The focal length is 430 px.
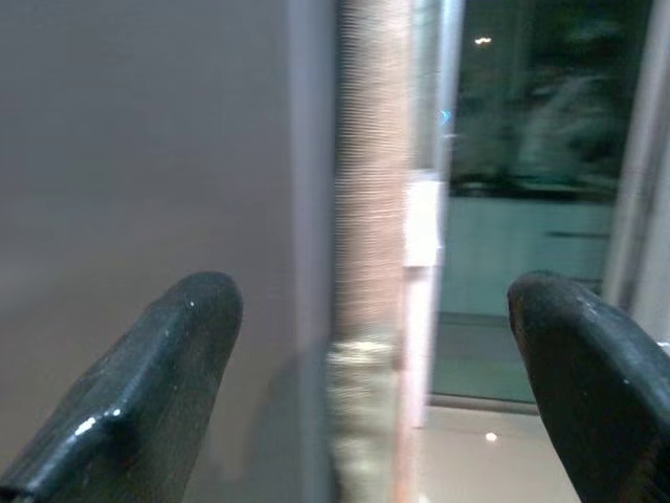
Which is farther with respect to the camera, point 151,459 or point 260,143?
point 260,143

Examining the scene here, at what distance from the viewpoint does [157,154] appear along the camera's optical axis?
0.148 metres

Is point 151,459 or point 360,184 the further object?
point 360,184

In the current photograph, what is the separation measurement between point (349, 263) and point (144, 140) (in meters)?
0.084

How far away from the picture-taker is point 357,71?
0.453 ft

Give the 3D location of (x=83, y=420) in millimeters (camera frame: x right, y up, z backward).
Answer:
(-33, -22, -55)

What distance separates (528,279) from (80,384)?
0.289 ft

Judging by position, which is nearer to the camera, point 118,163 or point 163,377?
point 163,377

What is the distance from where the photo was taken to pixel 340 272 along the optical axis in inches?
6.16

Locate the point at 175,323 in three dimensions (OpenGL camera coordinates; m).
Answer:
(-0.027, -0.012, -0.071)

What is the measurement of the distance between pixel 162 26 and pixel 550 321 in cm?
14.0

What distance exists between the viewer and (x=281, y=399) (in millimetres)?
174

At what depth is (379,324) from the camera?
0.166 m

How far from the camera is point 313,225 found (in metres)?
0.150

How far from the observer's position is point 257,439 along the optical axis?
0.183 m

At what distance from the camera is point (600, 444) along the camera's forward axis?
0.219 ft

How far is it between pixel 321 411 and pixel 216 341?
0.338 feet

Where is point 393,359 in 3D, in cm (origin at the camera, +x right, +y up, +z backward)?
(2.2, -4.3, -17.1)

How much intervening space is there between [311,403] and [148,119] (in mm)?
123

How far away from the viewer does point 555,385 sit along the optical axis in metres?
0.079

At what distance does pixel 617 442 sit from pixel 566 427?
0.013m
